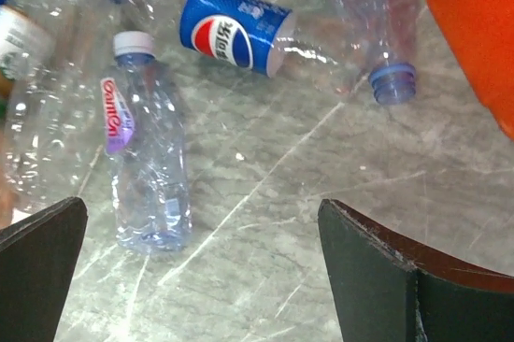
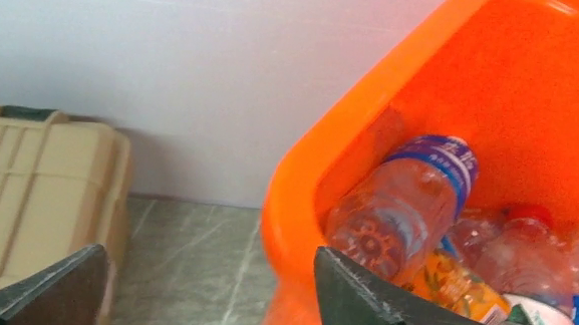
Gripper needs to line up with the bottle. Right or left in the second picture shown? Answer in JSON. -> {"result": "right"}
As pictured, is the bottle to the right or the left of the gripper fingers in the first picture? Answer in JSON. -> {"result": "left"}
